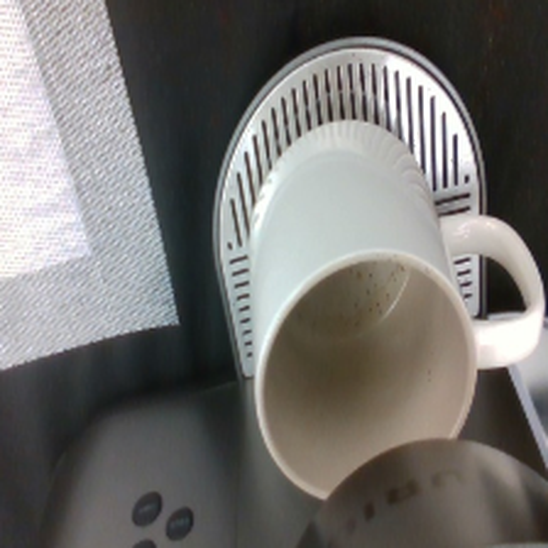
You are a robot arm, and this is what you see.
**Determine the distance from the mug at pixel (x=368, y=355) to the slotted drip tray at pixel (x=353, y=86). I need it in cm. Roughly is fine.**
approximately 10 centimetres

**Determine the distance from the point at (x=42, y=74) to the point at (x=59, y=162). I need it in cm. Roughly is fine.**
approximately 3 centimetres

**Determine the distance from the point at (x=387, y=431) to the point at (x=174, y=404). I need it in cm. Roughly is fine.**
approximately 14 centimetres

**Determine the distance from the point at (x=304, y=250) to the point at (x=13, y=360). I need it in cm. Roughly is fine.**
approximately 23 centimetres

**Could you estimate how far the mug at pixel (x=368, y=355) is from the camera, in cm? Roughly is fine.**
approximately 33 centimetres

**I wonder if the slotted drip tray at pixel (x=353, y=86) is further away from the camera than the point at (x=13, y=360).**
no

